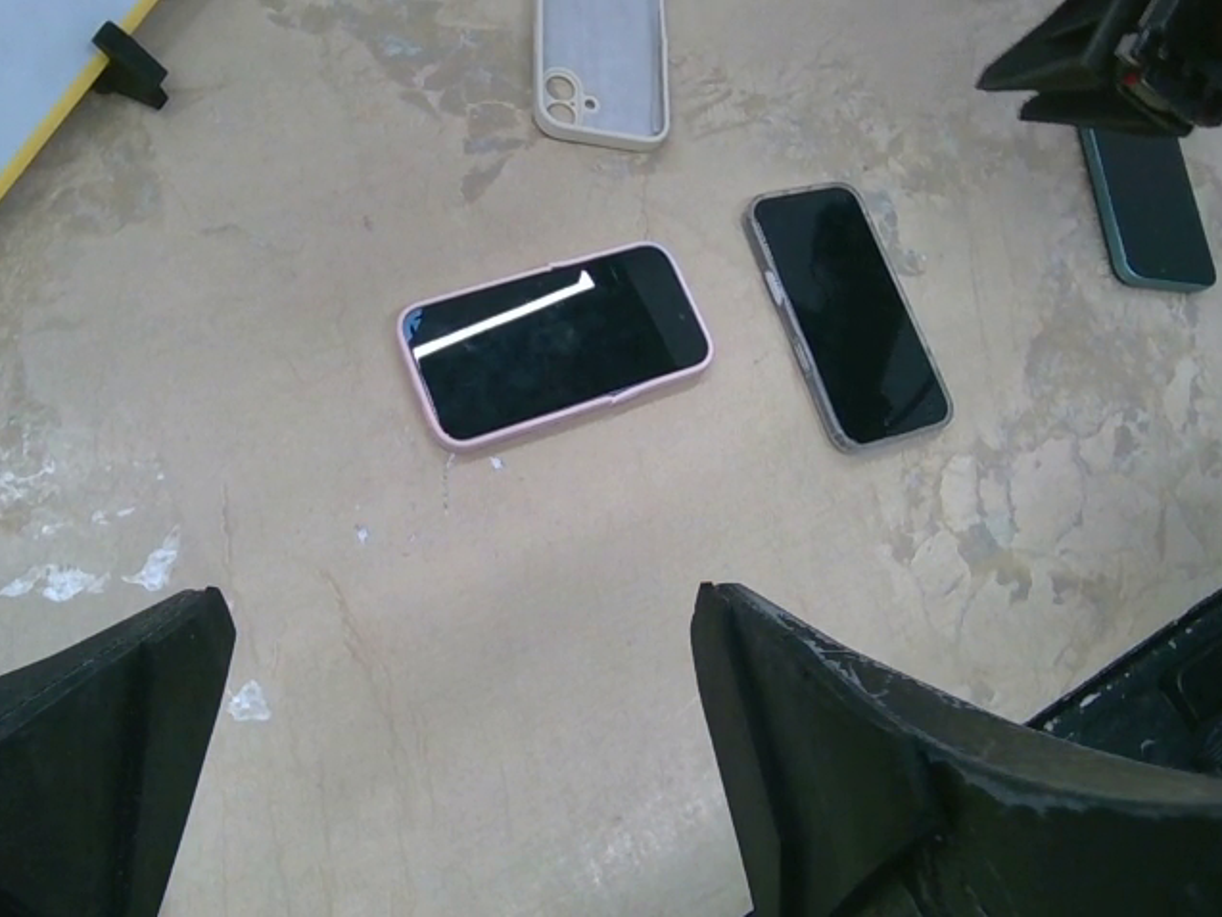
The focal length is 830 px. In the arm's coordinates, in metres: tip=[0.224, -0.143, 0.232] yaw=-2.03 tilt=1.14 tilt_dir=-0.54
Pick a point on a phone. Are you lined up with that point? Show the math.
Phone: pixel (864, 359)
Spot straight below the gripper: (392, 670)
Gap right in the image ≈ 0.241 m
Gap up in the image ≈ 0.164 m
Image right, in the arm's axes = (cos(yaw), sin(yaw)) = (cos(-2.03), sin(-2.03)) = (-0.443, -0.896)
Image up, in the arm's axes = (-sin(yaw), cos(yaw)) = (0.896, -0.443)
Move = gap right · image right + gap up · image up = 0.241 · (-0.443, -0.896) + 0.164 · (0.896, -0.443) = (0.040, -0.289) m
New position = tip + move = (0.224, -0.143) + (0.040, -0.289) = (0.264, -0.432) m
Length of the move = √(0.040² + (-0.289)²) = 0.292 m
Lined up (within 0.02 m)? 0.292 ≥ 0.02, so no
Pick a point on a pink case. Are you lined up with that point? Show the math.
Pink case: pixel (532, 426)
Spot straight below the gripper: (392, 670)
Gap right in the image ≈ 0.059 m
Gap up in the image ≈ 0.112 m
Image right, in the arm's axes = (cos(yaw), sin(yaw)) = (cos(-2.03), sin(-2.03)) = (-0.443, -0.896)
Image up, in the arm's axes = (-sin(yaw), cos(yaw)) = (0.896, -0.443)
Move = gap right · image right + gap up · image up = 0.059 · (-0.443, -0.896) + 0.112 · (0.896, -0.443) = (0.074, -0.102) m
New position = tip + move = (0.224, -0.143) + (0.074, -0.102) = (0.298, -0.245) m
Length of the move = √(0.074² + (-0.102)²) = 0.126 m
Lined up (within 0.02 m)? 0.126 ≥ 0.02, so no
